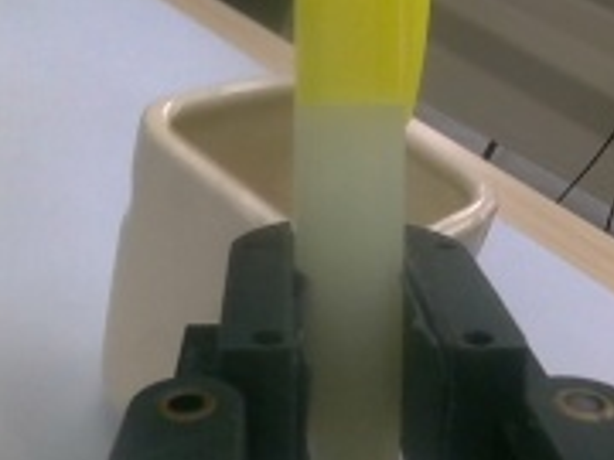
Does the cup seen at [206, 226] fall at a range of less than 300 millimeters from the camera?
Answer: Yes
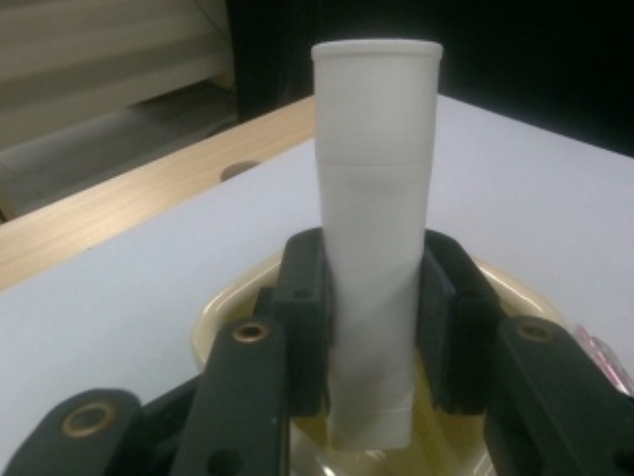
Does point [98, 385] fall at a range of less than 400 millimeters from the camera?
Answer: Yes
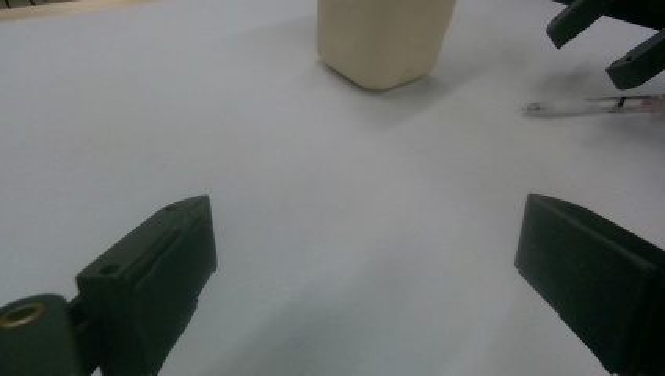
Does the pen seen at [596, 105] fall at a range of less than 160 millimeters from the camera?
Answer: No
